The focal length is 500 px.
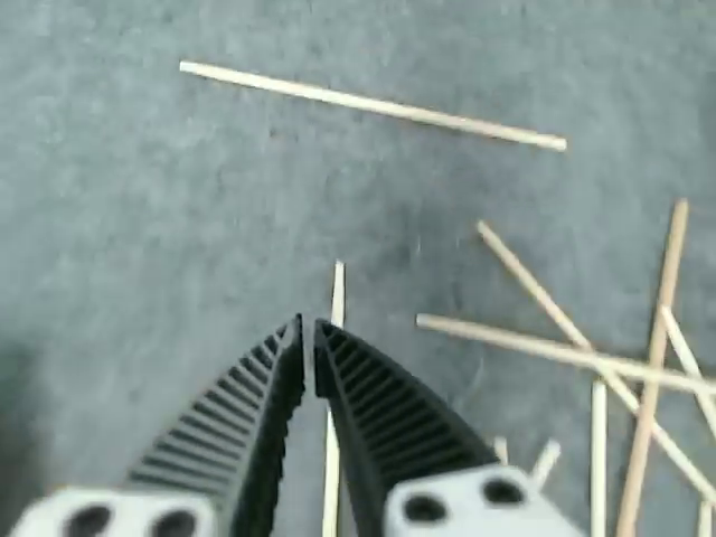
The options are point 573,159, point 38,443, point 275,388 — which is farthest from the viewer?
point 573,159

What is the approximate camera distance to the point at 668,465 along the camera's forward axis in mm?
218

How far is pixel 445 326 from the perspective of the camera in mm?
228

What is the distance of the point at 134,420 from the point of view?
8.33 inches

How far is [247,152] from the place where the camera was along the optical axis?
240 millimetres

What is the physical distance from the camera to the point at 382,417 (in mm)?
95

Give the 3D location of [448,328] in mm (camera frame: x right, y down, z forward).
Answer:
(42, 27, 228)

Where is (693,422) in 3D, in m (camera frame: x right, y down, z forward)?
(0.148, 0.067, 0.222)

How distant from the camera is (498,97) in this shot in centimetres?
25.7

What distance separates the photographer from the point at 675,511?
0.214 meters

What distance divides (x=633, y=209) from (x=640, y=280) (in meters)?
0.034

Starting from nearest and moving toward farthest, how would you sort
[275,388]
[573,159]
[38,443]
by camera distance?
[275,388] → [38,443] → [573,159]

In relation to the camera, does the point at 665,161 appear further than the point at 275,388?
Yes

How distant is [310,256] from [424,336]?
0.063m

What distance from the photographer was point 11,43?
0.811ft

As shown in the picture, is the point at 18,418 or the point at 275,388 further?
the point at 18,418

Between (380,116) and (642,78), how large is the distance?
0.138 m

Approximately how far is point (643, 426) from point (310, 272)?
16.1cm

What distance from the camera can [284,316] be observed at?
225 mm

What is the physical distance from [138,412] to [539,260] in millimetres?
191

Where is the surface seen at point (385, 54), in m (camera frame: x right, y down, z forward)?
(0.015, -0.110, 0.258)

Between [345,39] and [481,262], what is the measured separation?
0.436ft

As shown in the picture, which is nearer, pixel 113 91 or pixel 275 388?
pixel 275 388
